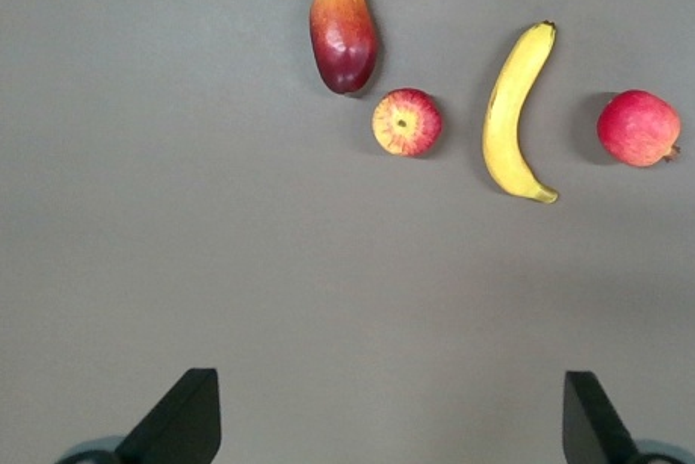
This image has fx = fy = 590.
Wider than 10 cm? I mean the small apple located at (x=408, y=121). Write 1 for yes and 0 for no.
Answer: 0
What's the distance to the small apple located at (x=408, y=121) from the camera position? Report lengths in centimeters.
Answer: Approximately 58.9 cm.
